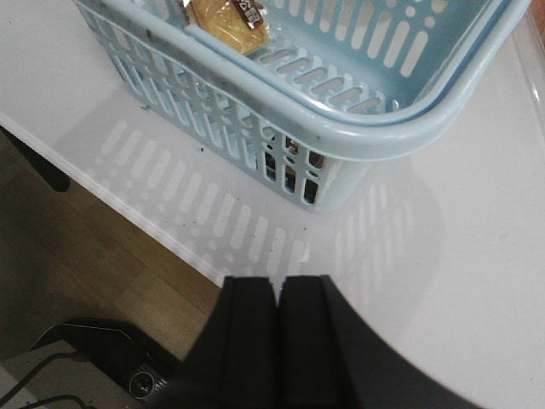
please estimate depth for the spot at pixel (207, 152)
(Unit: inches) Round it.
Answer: 16
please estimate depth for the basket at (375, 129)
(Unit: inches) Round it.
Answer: 8
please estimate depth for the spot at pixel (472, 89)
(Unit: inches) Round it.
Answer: 9
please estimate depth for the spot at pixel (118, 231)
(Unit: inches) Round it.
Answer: 48
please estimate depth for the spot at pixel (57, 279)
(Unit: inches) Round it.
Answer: 46
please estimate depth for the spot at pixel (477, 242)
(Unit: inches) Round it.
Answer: 15
